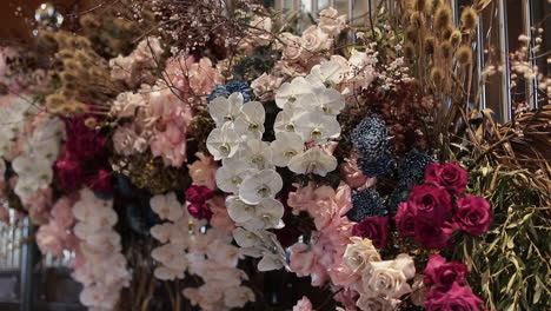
<question>ok so the blue flower cluster seen at (x=409, y=177) or the white orchid seen at (x=313, y=163), which is the big one</question>
<answer>The blue flower cluster.</answer>
<question>How long is the cream rose seen at (x=389, y=278), as best you can tell (meters)? Roughly is fine.</question>
<answer>0.1 meters.</answer>
<question>Tell me the distance from the camera to the cream rose seen at (x=389, y=278). Measure in meters. Roughly is fine.</question>
<answer>2.0 meters.</answer>
<question>How far is the blue flower cluster seen at (x=409, y=177) from where the picture was taken (meters)? Roughly is fine.</question>
<answer>2.2 meters.</answer>
